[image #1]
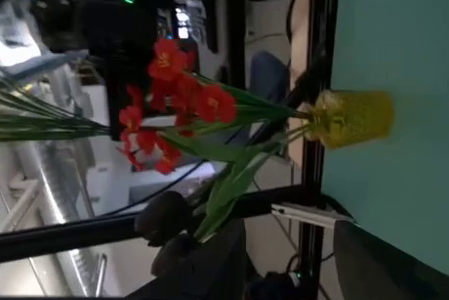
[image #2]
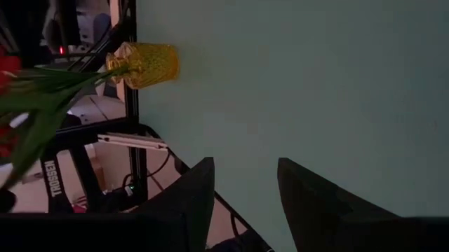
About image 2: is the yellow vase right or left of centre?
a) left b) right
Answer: a
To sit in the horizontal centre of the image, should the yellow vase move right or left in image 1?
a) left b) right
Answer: a
